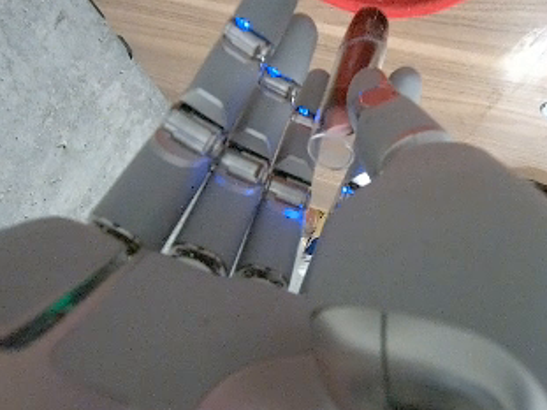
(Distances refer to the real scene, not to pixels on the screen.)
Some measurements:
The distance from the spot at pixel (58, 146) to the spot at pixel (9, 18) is 133 millimetres.
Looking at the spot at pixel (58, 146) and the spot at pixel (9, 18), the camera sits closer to the spot at pixel (9, 18).
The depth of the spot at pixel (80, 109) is 500 millimetres.
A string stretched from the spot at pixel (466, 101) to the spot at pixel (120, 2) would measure 374 millimetres.
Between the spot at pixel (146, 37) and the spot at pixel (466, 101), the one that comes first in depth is the spot at pixel (466, 101).
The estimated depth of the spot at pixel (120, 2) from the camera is 439 millimetres.
